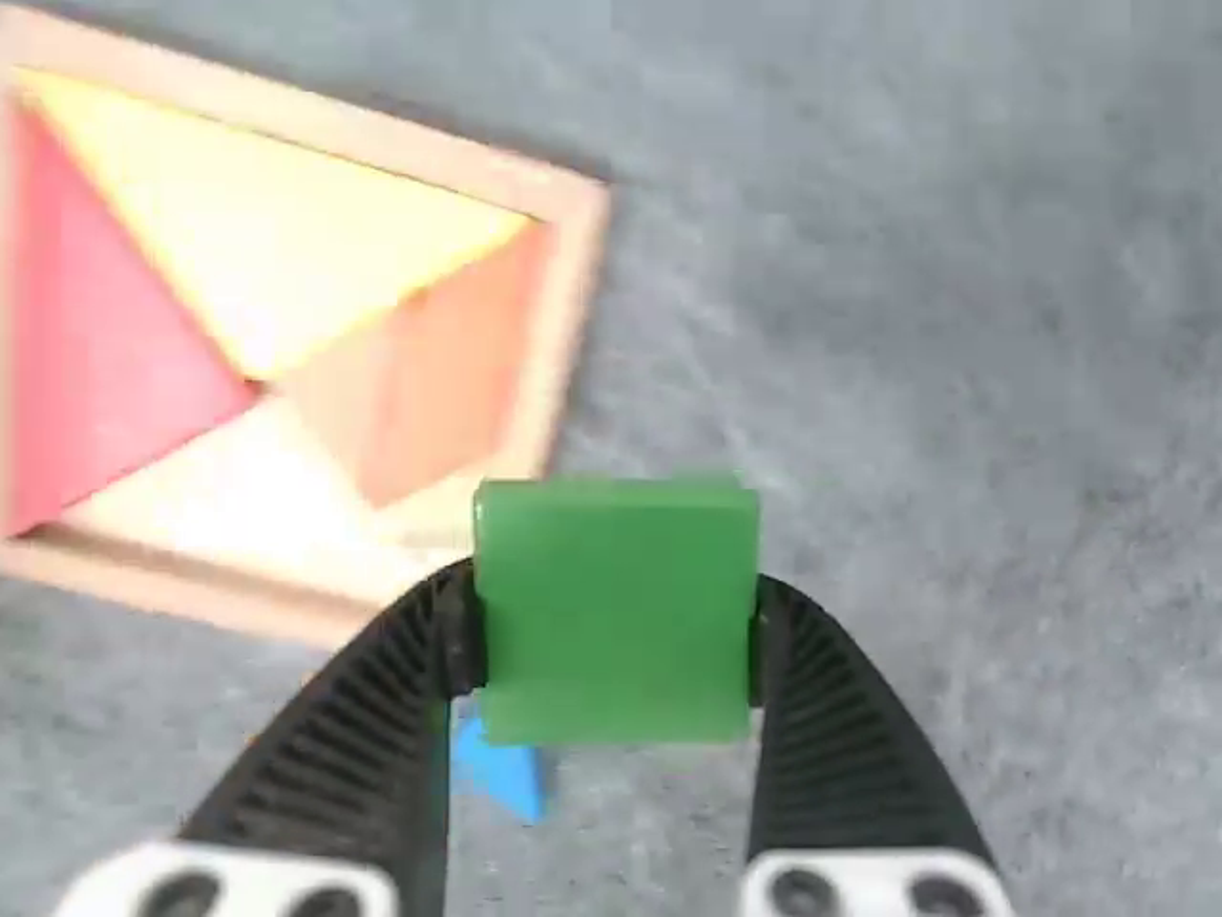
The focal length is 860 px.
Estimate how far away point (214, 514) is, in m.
0.210
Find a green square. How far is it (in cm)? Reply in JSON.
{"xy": [617, 583], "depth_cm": 12.0}
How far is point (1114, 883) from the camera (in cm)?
25.6
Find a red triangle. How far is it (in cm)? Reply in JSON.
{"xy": [121, 381], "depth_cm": 19.3}
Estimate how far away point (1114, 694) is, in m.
0.233
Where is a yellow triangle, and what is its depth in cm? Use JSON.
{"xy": [291, 243], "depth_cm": 18.2}
